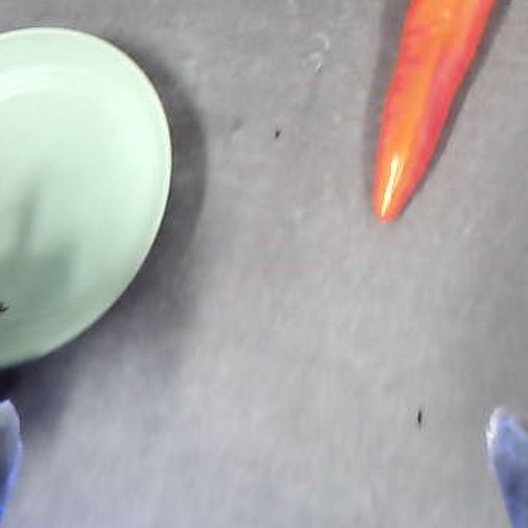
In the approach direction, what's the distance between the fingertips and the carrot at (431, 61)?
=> about 9.1in
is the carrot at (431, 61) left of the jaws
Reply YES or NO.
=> NO
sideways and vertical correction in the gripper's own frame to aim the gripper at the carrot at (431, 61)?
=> 3.2in to the right, 2.3in up
